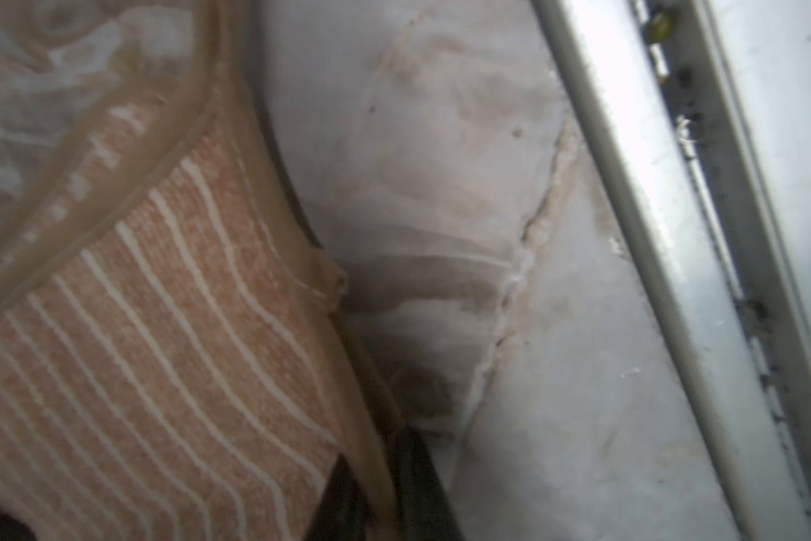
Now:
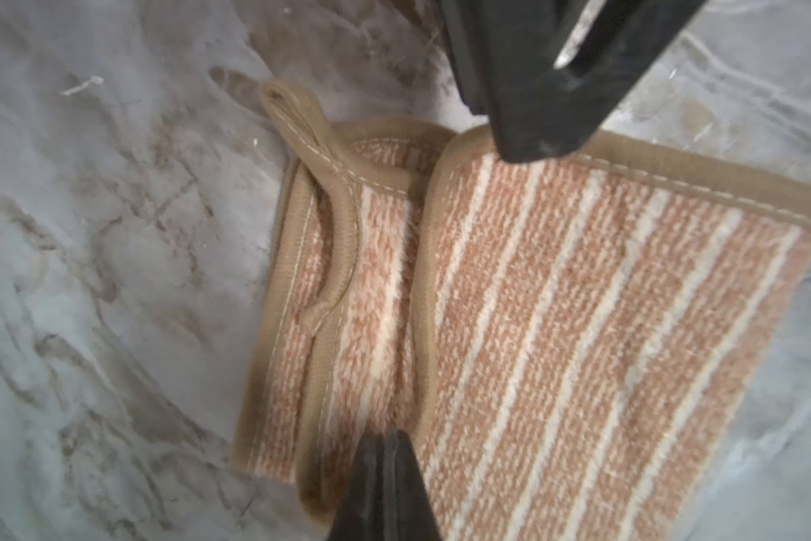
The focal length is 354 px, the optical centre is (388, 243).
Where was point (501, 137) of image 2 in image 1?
moved
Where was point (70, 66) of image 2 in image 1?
out of view
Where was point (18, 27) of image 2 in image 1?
out of view
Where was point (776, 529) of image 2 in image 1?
out of view
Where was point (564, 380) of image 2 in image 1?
out of view
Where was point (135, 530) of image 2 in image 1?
out of view
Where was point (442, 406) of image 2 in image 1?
out of view
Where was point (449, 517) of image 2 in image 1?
out of view
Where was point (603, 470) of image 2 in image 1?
out of view
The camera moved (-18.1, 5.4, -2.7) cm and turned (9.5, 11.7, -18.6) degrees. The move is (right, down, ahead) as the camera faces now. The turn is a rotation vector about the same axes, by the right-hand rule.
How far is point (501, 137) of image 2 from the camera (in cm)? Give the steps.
Match in image 1: it moved, so can't triangulate
Depth ~ 7.0 cm
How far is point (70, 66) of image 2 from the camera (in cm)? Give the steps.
Match in image 1: out of view, so can't triangulate
Depth ~ 12.1 cm
